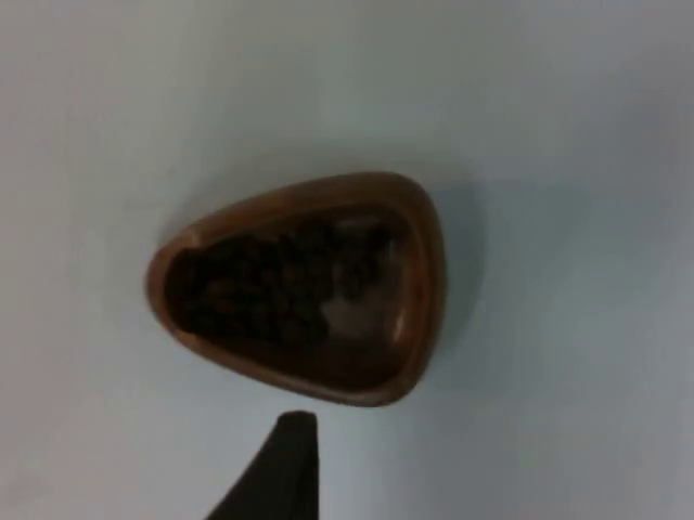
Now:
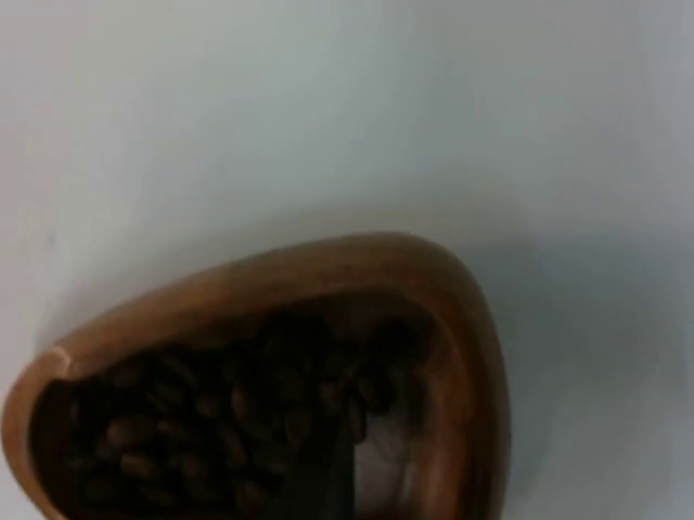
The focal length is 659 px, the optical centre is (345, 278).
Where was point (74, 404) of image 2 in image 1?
[187, 270]
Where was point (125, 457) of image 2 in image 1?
[217, 303]
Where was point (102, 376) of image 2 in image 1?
[205, 253]
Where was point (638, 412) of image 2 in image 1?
[530, 288]
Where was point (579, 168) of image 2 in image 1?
[499, 135]
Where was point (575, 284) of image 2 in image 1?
[495, 208]
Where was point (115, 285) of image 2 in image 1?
[209, 200]
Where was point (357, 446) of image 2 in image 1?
[357, 305]
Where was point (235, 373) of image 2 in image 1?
[285, 255]
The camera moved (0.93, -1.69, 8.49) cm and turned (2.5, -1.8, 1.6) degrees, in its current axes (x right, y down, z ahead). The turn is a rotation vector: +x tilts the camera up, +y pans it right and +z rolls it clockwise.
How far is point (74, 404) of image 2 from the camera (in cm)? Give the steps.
Same point in image 1: (187, 270)
Lens distortion: small
Corrected for the turn = (187, 270) rotated by (-2.5, 1.8, -1.6) degrees = (209, 303)
Disparity in x = 209 - 74 = 135 px
Pixels from centre = 209 - 345 = -136 px
Depth = (focal length · move right - pixels from centre · move ahead) / disparity = (659 · 0.93 - (-136) · 8.49) / 135 = (612.87 - (-1154.64)) / 135 = 1767.51 / 135 = 13.1 cm
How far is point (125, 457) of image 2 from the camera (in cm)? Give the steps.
Same point in image 1: (217, 303)
Lens distortion: small
Corrected for the turn = (217, 303) rotated by (-2.5, 1.8, -1.6) degrees = (239, 335)
Disparity in y = 335 - 457 = -122 px
Pixels from centre = 335 - 278 = 57 px
Depth = (focal length · move down - pixels from centre · move ahead) / disparity = (659 · (-1.69) - 57 · 8.49) / (-122) = (-1113.71 - 483.93) / (-122) = -1597.64 / (-122) = 13.1 cm
